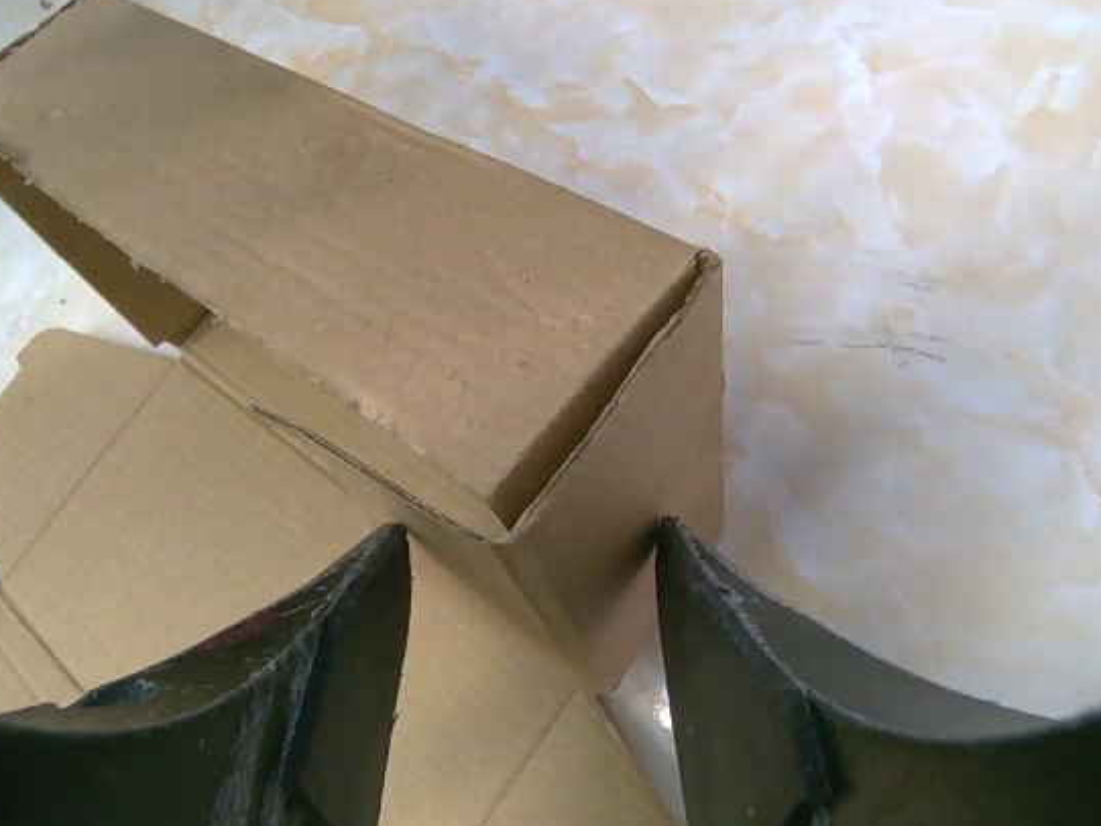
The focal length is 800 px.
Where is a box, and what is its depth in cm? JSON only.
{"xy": [471, 338], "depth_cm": 11.4}
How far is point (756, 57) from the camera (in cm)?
23.6
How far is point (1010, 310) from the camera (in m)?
0.19
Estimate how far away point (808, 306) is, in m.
0.20
